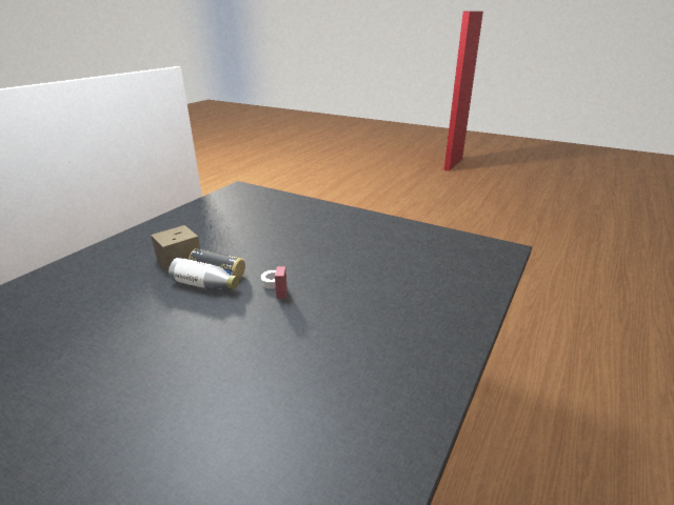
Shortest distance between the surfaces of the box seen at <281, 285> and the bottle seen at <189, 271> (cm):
9.0
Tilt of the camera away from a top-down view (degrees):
61
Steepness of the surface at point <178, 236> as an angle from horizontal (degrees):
1
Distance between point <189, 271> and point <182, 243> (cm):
10.6
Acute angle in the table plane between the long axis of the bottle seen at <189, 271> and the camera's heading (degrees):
69
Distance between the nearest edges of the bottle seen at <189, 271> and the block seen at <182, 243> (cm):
2.6
